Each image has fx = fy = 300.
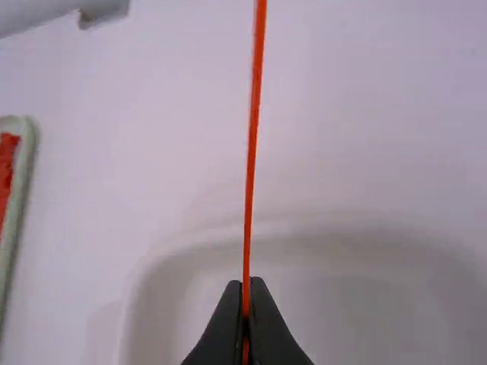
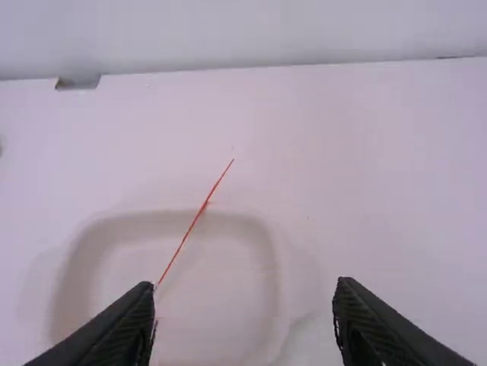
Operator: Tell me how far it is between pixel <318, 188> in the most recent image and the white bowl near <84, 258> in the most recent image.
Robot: Approx. 245 millimetres.
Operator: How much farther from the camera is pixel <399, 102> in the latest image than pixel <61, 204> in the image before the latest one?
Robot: 140 millimetres.
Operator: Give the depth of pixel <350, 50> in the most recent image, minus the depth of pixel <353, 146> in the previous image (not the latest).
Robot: 261 millimetres.
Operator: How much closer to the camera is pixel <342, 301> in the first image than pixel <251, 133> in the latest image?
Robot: 210 millimetres.
